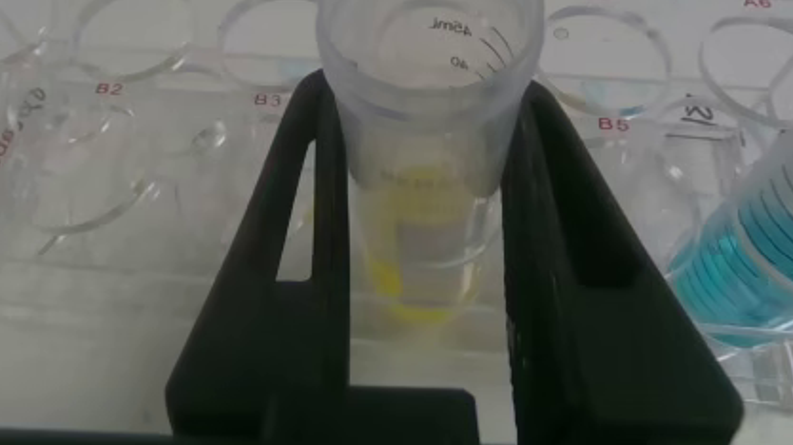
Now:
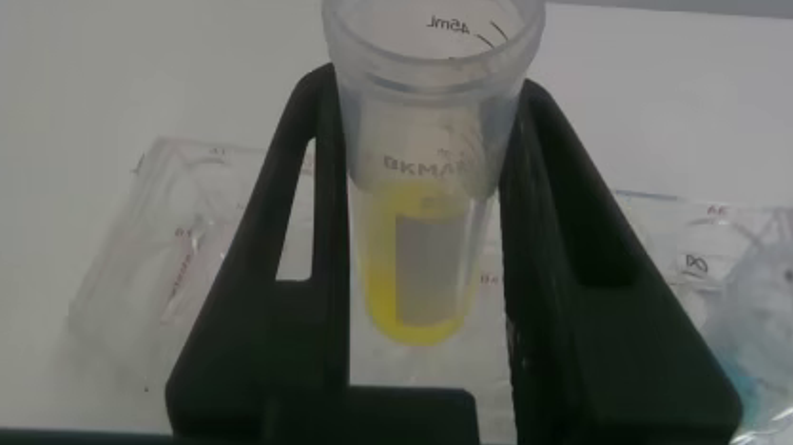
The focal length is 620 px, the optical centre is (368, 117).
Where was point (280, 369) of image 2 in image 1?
on the gripper
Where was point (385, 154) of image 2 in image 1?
moved
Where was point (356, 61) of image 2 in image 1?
moved
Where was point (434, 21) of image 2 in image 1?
moved
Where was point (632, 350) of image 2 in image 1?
on the gripper
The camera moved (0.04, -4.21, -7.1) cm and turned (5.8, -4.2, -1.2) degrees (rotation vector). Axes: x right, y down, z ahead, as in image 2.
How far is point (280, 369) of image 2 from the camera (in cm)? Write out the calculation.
Same point in image 1: it moves with the camera, so can't triangulate
Estimated depth ≈ 7.0 cm
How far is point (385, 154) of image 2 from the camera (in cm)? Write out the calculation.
Same point in image 1: it moved, so can't triangulate
Estimated depth ≈ 11.1 cm
